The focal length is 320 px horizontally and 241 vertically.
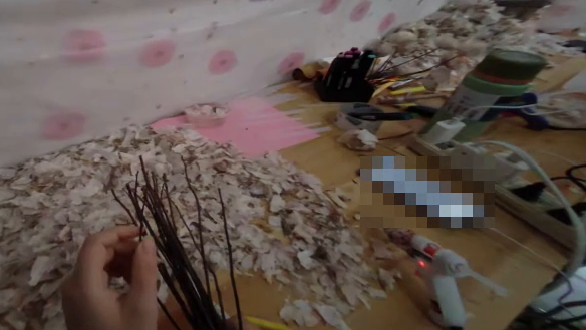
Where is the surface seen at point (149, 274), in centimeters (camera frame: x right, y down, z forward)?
(-10.3, 10.9, 24.0)

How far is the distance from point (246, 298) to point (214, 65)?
532 mm

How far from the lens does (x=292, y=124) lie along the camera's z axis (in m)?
0.751

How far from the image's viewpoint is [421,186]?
65.2 cm

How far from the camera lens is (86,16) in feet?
1.148

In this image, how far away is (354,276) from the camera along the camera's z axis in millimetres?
507

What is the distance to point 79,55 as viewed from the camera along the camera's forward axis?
1.289 feet

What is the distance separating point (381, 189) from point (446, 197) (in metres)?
0.084

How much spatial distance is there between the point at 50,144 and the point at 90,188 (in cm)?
16.3

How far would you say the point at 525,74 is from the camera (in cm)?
63.0

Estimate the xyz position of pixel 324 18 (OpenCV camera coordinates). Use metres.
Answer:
(0.087, -0.469, 0.796)

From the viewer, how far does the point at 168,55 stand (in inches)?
20.68

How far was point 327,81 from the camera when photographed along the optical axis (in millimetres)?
829

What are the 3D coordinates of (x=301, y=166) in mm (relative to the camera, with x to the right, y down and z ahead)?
(12, 2, 653)

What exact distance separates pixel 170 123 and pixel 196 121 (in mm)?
60

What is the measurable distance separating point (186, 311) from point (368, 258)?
0.297 meters

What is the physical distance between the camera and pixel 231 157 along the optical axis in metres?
0.609

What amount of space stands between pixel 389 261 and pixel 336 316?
0.124m
